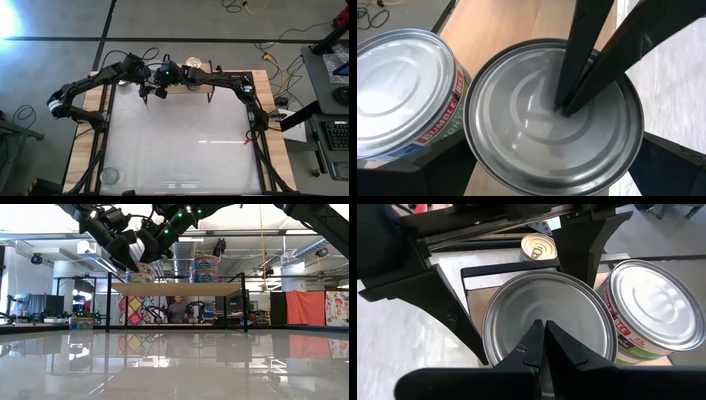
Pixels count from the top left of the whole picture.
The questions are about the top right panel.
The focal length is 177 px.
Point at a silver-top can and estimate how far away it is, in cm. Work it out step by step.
Pixel: (520, 125)
Edge pixels: (475, 79), (629, 166)
Size in pixels = √((629 - 475)² + (166 - 79)²) = 177 px
True size ≈ 8.5 cm
Distance from the camera = focal length · true size / size in pixels = 177 · 8.5 / 177 = 8.5 cm
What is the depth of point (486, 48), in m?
0.189
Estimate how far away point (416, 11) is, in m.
1.724
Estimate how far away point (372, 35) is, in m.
1.635
